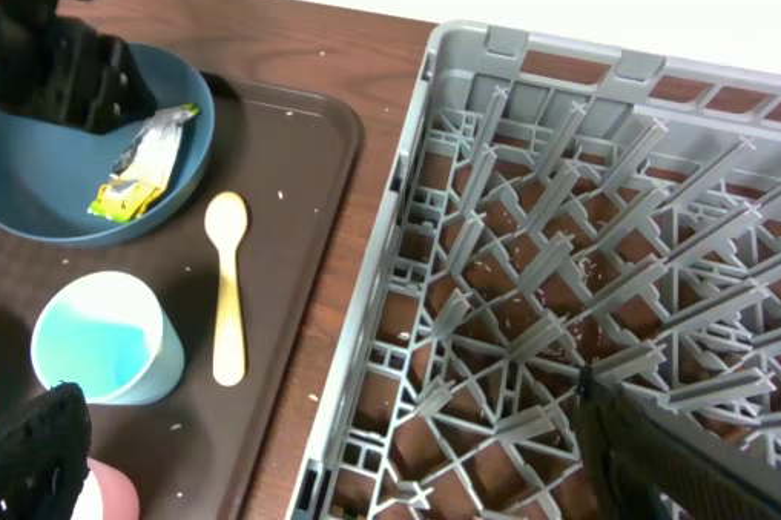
- Please say which is farther from the gripper's fingertips: the light blue cup near 106,345 or the pink cup near 103,487.
= light blue cup
- From the light blue cup near 106,345, is the blue bowl near 42,161 down or up in the frame?
= up
- If the gripper picked up the pink cup near 103,487, would it bring it closer to the camera or farther from the camera to place it at the blue bowl near 42,161?
= farther
- Answer left or right: which side of the blue bowl near 42,161 is the hand on in the photo?
= right
